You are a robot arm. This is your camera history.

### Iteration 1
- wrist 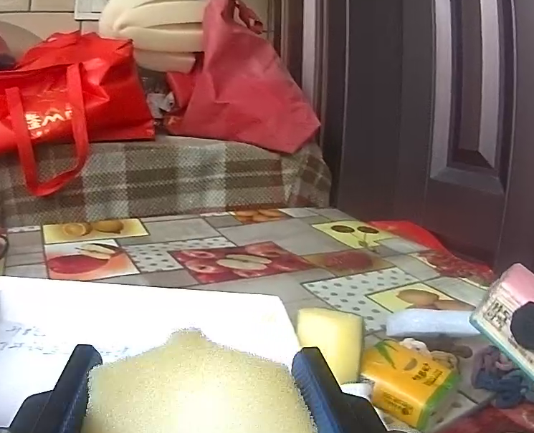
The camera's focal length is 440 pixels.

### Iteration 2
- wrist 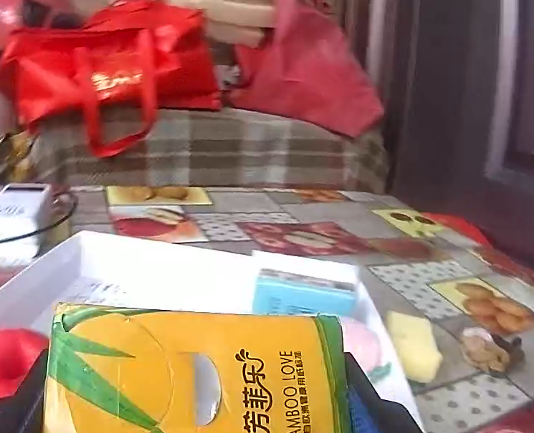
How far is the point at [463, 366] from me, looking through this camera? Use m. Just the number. 0.327

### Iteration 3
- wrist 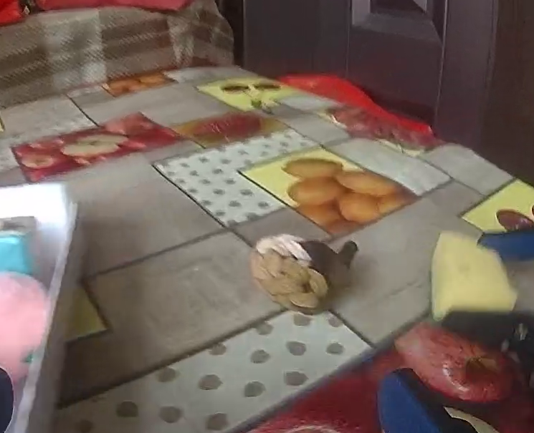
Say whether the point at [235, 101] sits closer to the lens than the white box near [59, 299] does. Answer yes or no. No
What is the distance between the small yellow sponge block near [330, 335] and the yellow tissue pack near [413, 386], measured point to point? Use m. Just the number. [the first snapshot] 0.068
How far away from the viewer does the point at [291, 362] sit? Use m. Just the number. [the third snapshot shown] 0.200
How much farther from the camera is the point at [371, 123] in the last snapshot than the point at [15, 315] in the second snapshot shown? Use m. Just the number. 0.238
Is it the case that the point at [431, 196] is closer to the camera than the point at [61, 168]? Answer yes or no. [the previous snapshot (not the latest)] No
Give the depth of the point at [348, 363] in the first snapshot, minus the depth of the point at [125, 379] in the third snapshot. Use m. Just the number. 0.091
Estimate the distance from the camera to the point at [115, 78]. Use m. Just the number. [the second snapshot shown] 0.714
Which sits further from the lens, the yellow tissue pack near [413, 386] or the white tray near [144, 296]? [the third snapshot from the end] white tray
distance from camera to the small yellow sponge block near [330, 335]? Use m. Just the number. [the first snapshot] 0.276
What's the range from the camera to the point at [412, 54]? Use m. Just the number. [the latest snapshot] 0.743
